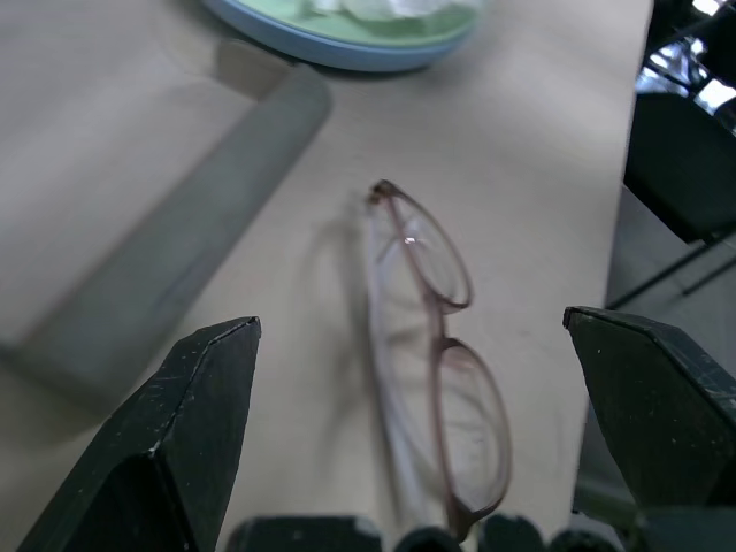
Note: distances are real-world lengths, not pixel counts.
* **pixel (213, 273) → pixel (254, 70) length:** 11.1 cm
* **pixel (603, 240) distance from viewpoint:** 23.4 cm
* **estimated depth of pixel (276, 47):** 21.6 cm
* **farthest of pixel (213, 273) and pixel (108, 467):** Pixel (213, 273)
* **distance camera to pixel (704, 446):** 6.3 cm
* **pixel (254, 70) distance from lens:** 20.7 cm
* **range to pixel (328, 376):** 15.1 cm
